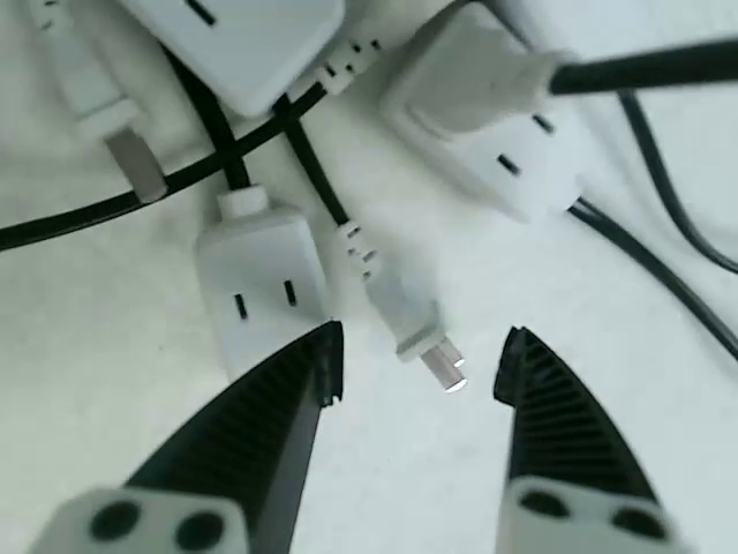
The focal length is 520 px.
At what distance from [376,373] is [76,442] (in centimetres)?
9.1

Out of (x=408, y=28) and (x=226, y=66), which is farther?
(x=408, y=28)

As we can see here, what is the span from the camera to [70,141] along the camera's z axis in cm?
12.9

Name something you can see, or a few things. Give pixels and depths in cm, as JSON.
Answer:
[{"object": "white plug", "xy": [391, 298], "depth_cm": 15.3}, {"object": "free socket", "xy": [260, 278], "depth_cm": 14.0}]

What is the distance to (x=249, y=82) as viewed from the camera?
0.110m

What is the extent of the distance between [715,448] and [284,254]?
0.190 meters

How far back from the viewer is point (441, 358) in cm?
15.3

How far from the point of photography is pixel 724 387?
0.653ft

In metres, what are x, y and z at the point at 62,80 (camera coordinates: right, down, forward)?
(-0.066, -0.042, 0.115)

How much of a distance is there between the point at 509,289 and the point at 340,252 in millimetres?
56

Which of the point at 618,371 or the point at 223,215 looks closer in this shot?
the point at 223,215

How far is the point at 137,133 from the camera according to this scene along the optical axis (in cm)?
13.2

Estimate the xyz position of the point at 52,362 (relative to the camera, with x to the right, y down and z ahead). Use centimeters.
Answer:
(-8.6, 2.5, 14.5)

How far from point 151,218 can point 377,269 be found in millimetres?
63

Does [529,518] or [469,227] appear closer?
[529,518]

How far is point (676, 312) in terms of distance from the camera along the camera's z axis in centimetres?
18.3

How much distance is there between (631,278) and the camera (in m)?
0.176

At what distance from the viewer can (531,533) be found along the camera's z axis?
0.230ft
